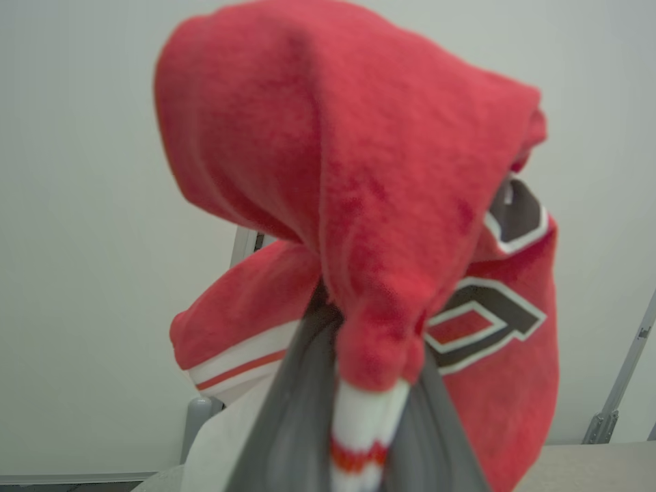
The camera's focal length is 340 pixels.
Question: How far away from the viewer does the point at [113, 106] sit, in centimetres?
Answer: 47.1

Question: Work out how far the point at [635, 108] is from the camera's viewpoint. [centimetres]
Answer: 67.8

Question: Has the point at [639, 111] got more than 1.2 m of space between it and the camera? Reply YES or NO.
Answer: NO

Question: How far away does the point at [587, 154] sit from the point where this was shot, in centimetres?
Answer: 67.9

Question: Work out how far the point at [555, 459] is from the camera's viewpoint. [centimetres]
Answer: 47.1

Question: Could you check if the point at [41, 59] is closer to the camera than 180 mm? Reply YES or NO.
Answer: NO

